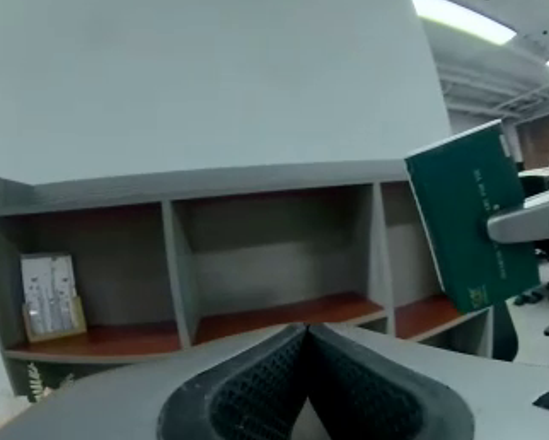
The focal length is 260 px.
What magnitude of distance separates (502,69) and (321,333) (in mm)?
4358

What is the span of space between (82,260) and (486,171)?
62.9cm

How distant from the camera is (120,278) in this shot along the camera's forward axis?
1.517 ft

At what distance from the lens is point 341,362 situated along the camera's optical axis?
8.6cm

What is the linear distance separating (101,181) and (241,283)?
337 millimetres

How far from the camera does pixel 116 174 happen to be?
0.466 metres

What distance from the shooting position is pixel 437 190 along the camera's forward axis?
191 mm

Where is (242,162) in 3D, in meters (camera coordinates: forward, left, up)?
(0.507, 0.064, 0.114)

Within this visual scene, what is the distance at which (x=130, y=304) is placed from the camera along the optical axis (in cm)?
46.4

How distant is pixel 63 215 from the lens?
0.442 m

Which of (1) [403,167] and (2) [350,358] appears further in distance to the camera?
(1) [403,167]

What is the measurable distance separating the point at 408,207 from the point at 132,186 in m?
0.598

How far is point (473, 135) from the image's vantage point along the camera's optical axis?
17.1cm

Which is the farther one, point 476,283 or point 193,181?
point 193,181

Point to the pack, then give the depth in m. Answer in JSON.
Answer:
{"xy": [471, 214], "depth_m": 0.183}

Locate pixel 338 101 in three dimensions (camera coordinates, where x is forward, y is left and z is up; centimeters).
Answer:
(54.3, -14.5, 27.3)

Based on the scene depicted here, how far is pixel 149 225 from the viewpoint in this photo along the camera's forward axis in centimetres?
47.4

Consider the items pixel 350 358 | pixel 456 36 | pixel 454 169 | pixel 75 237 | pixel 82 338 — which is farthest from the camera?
pixel 456 36
